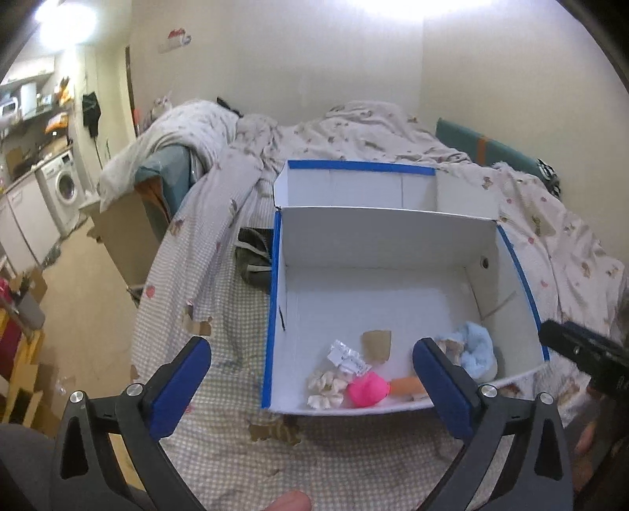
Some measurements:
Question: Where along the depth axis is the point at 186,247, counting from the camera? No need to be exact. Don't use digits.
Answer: Forty centimetres.

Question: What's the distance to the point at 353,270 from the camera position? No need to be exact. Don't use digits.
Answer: Thirty-eight centimetres.

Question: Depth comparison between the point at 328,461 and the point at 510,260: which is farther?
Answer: The point at 510,260.

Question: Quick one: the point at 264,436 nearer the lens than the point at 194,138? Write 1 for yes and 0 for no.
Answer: 1

